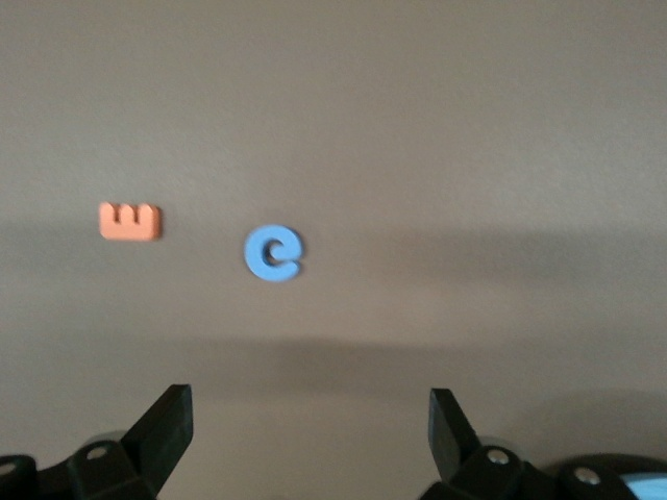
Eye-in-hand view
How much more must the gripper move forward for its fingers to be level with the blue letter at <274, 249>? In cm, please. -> Close to 7.1 cm.
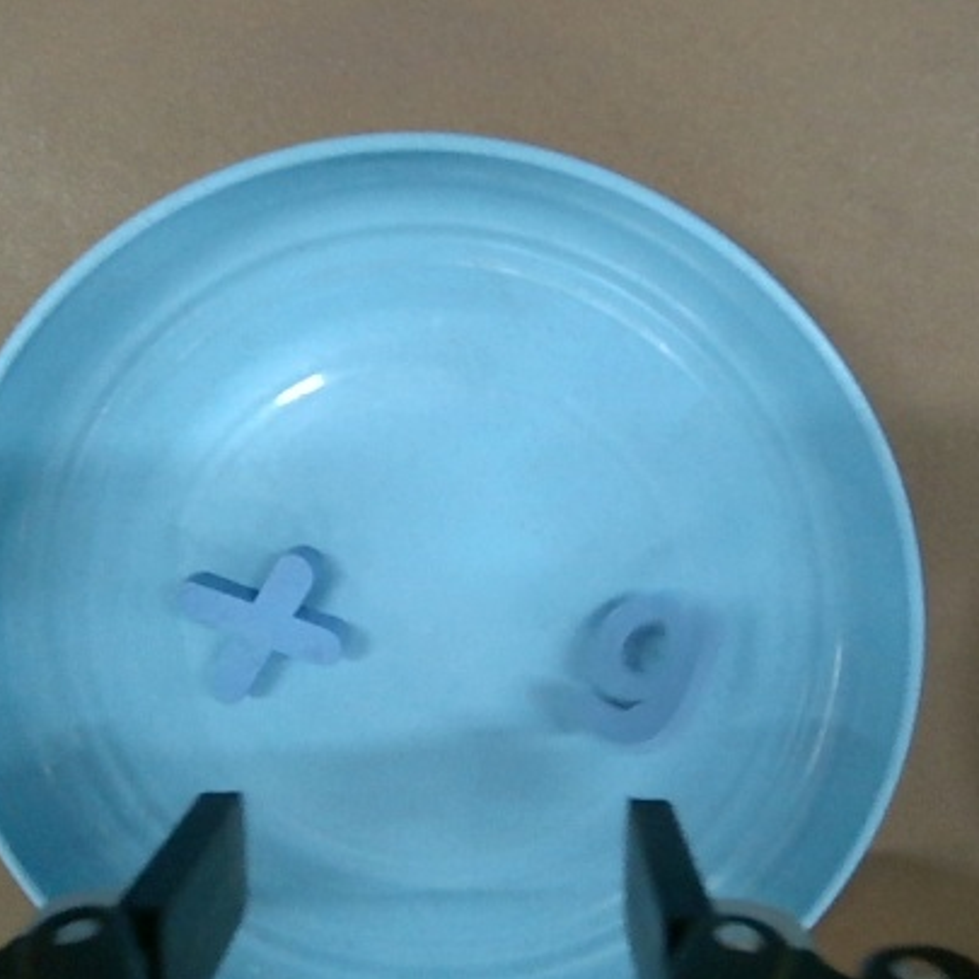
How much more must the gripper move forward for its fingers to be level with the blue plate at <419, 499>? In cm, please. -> Close to 4.3 cm.
